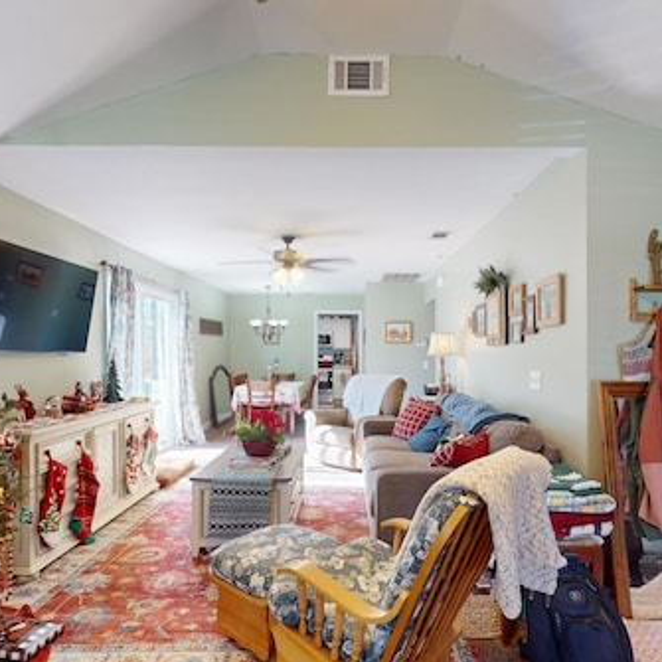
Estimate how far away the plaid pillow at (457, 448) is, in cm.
287.1
